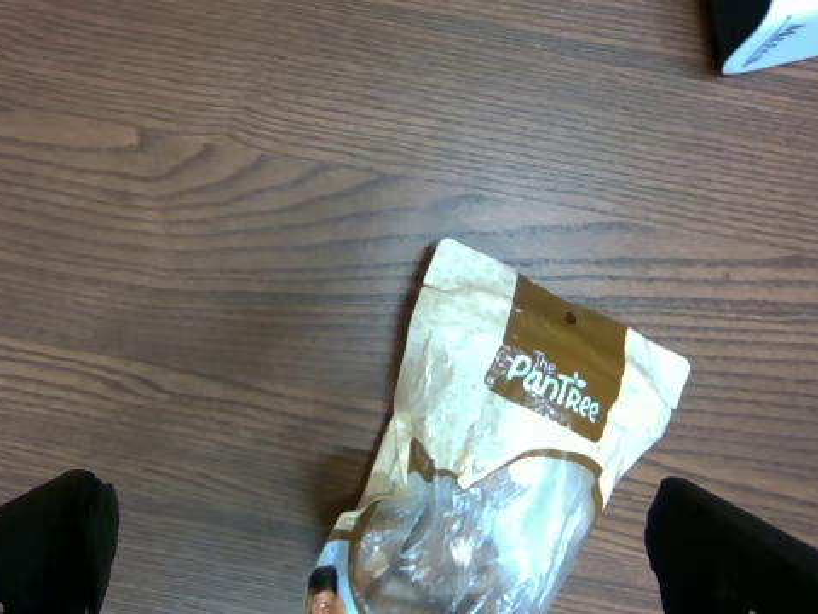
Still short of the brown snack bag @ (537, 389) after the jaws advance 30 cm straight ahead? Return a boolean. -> False
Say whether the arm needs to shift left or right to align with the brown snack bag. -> Right for the brown snack bag.
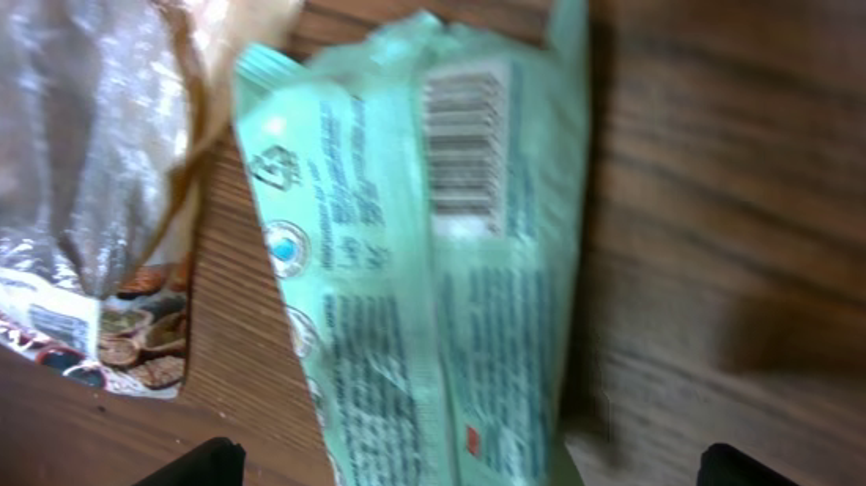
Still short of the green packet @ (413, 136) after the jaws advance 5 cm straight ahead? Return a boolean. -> False
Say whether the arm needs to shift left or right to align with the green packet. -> Left for the green packet.
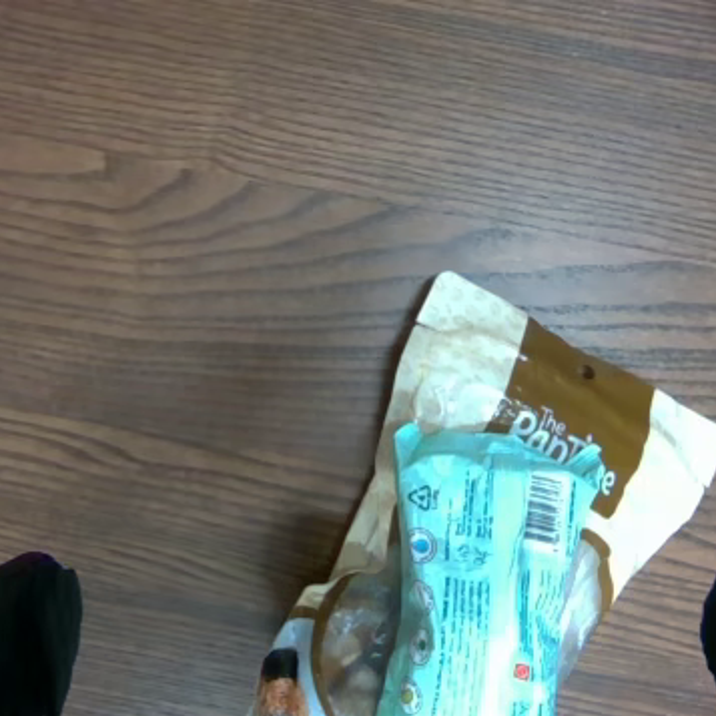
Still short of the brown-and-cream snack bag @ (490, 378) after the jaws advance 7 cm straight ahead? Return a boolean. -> True
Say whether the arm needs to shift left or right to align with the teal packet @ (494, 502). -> Right for the teal packet @ (494, 502).
